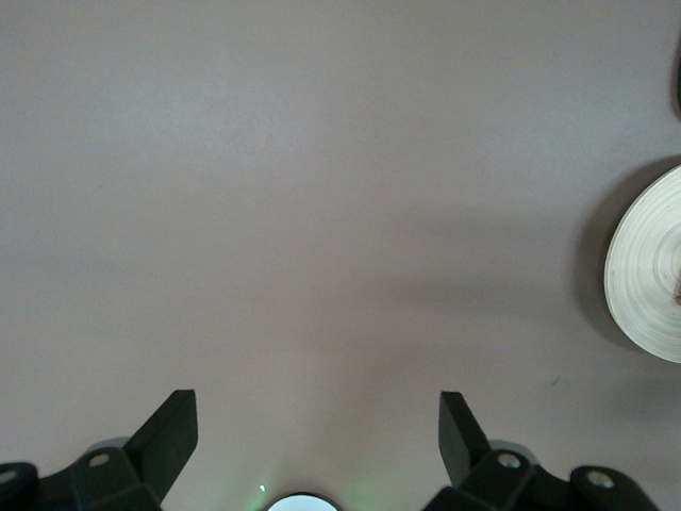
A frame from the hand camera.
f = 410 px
- Distance of point 465,54 from the lens?
- Maybe 21.6 in.
- Point 277,316 is less than 10 in from camera, true? (Y/N)
- N
- Give me the depth of point 228,39.
- About 21.5 in from the camera.
- What's the z-distance of point 121,122 from the camera?
- The camera is 22.5 in from point 121,122.
- What's the distance to point 524,264 from the camera position?
- 24.1 in.
- what's the real distance point 538,272 to point 277,316
- Roughly 15.7 in.
- Tell me the distance between the camera and point 538,272.
- I'd estimate 24.1 in.
- How distant is point 121,122 from point 495,198?
- Roughly 21.2 in.
